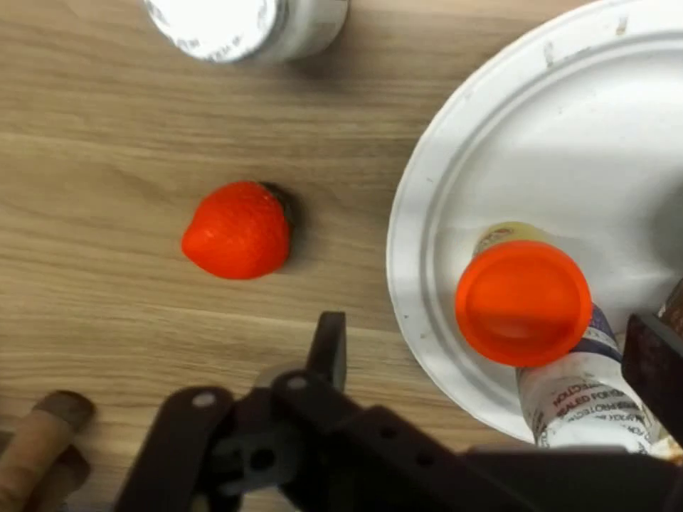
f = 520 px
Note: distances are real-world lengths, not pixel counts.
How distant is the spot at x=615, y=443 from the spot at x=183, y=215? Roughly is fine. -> About 22 centimeters
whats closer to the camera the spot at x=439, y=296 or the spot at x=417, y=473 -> The spot at x=417, y=473
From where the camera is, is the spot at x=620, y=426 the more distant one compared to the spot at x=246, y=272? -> No
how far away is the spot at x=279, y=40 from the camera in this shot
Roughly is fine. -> About 16 centimeters
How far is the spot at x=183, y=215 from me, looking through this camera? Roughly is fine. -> About 27 centimeters
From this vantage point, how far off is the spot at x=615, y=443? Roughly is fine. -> About 17 centimeters
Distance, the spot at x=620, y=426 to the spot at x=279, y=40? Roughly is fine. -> About 17 centimeters
